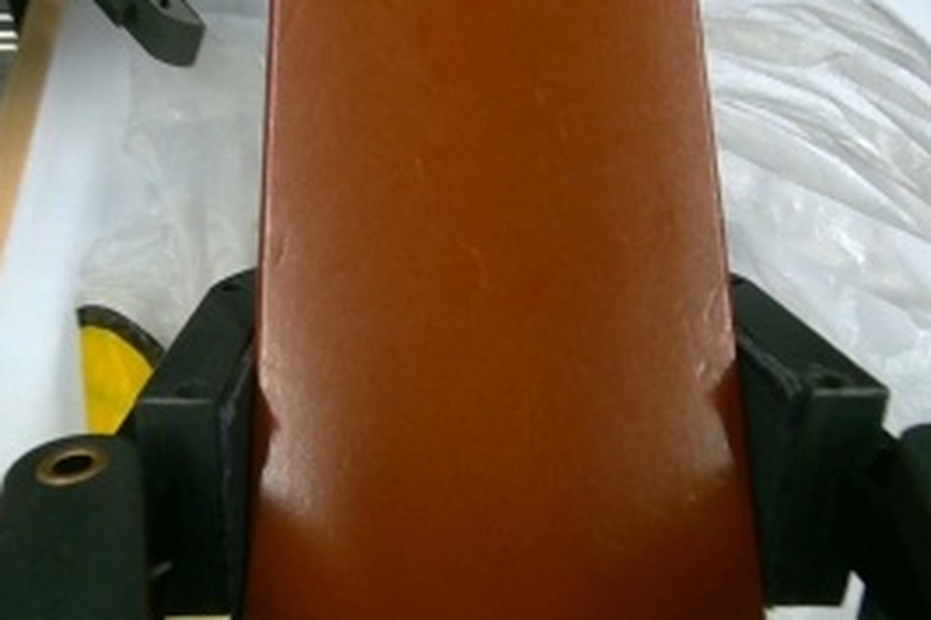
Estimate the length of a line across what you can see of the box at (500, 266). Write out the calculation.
Physical size ≈ 4.6 cm
Opposite edges: (264, 266), (726, 266)
Apparent size = 726 - 264 = 462 px
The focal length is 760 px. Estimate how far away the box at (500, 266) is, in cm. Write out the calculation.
Distance = focal length * physical size / apparent size = 760 * 4.6 / 462 = 7.6 cm
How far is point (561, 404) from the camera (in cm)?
7.1
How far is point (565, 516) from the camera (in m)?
0.068
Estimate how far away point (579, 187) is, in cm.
7.7
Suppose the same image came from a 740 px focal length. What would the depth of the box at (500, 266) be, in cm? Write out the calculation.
Distance = focal length * physical size / apparent size = 740 * 4.6 / 462 = 7.4 cm
